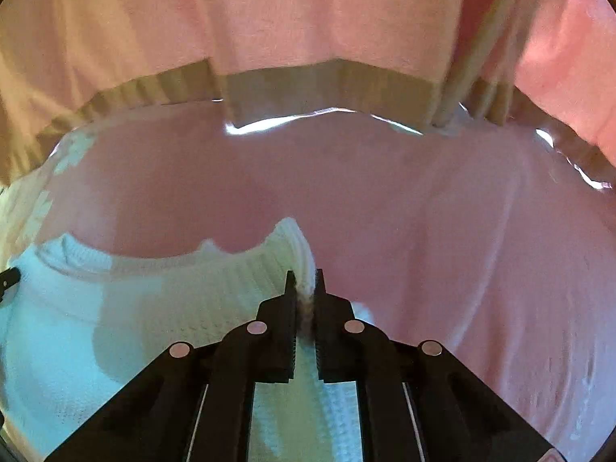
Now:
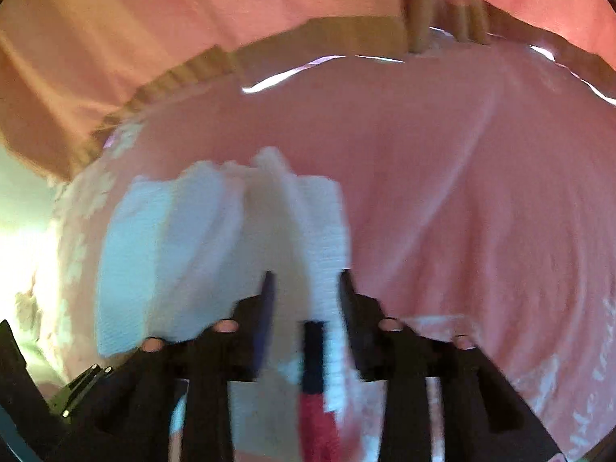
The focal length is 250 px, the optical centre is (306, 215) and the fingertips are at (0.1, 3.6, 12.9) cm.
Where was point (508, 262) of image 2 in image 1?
[518, 367]
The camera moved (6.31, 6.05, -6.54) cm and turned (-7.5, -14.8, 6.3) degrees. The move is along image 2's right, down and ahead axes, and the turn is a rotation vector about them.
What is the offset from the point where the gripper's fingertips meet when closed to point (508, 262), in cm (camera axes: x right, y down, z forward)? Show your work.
Same point in image 1: (518, 367)
Lens distortion: too large to triangulate
Depth: about 15.3 cm
Right of the camera: about 16.6 cm
Down from the camera: about 3.8 cm
From the fingertips = (right, down, depth) - fingertips = (16.6, 3.8, 15.3) - (0.1, 3.6, 12.9) = (16.5, 0.2, 2.4) cm
Between the fingers? no
